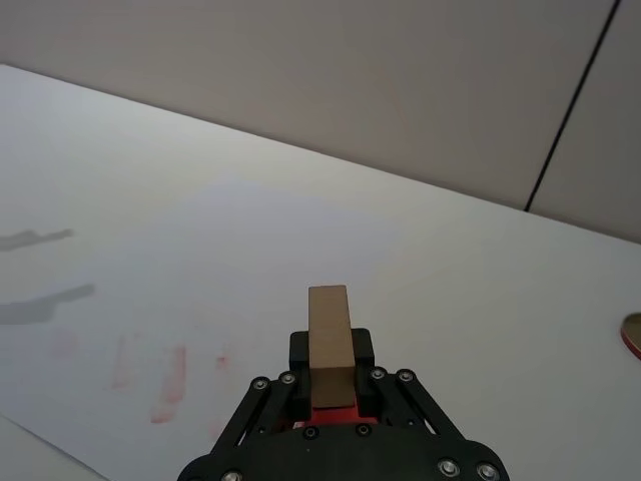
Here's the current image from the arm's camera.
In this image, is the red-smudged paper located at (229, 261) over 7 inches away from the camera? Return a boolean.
True
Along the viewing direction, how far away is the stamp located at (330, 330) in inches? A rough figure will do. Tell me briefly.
From the lens, the stamp located at (330, 330) is about 6 inches away.
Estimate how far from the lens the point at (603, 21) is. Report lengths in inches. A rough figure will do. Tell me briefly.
The point at (603, 21) appears at a camera distance of 15 inches.
